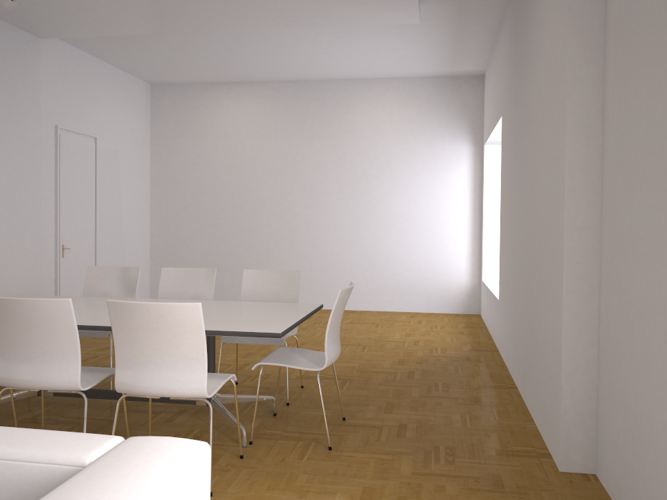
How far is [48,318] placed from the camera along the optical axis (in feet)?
9.75

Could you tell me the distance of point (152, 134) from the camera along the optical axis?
965 centimetres

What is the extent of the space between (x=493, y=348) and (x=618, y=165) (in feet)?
12.8

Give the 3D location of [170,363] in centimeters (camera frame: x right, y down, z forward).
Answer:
(-78, 54, 292)

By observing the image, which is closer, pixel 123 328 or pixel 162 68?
pixel 123 328

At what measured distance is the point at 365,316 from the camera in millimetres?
8601

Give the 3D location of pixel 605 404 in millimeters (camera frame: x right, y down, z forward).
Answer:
(1357, 773, 3029)

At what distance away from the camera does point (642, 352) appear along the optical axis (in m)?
2.49

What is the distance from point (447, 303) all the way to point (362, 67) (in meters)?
3.63

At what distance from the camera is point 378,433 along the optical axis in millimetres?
3795

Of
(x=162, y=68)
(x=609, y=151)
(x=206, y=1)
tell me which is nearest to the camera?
(x=609, y=151)

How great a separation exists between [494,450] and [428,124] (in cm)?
621

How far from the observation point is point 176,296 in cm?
496

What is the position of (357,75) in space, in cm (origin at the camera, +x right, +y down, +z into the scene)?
(35, -257, 887)

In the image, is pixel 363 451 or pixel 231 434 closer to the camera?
pixel 363 451

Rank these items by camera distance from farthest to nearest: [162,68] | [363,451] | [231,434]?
[162,68], [231,434], [363,451]

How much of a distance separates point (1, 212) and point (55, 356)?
151 inches

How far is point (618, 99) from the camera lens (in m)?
2.85

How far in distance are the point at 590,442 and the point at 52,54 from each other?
23.0ft

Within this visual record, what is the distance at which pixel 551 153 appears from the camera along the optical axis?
3.55 meters

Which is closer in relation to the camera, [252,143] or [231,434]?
[231,434]

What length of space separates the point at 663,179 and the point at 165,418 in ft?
10.7

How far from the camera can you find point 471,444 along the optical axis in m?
3.62
